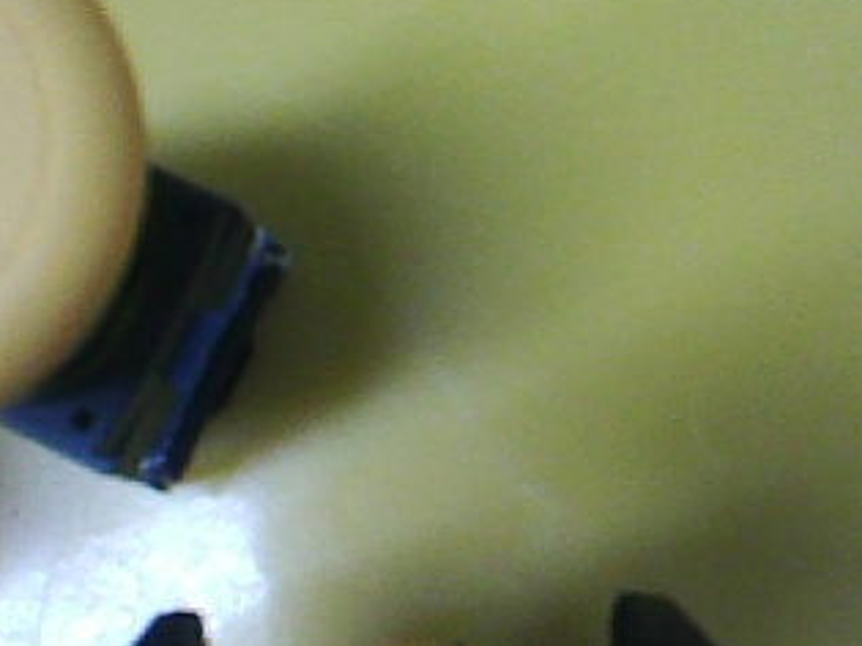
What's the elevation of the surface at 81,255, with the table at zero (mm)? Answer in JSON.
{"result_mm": 74}
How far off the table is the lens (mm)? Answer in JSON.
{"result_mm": 160}
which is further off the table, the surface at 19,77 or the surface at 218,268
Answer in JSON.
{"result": "surface at 19,77"}
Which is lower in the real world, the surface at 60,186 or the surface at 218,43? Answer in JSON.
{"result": "surface at 218,43"}
